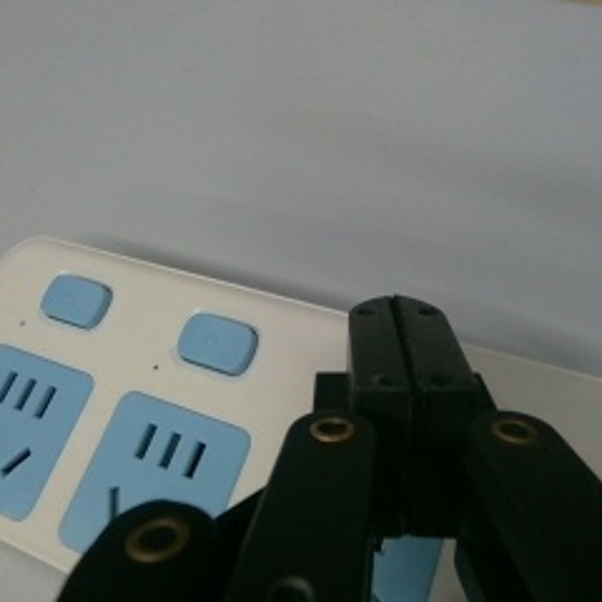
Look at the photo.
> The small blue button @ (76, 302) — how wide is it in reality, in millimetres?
12
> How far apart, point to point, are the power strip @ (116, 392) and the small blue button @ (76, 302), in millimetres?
28
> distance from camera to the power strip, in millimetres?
125
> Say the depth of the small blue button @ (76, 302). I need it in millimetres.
137
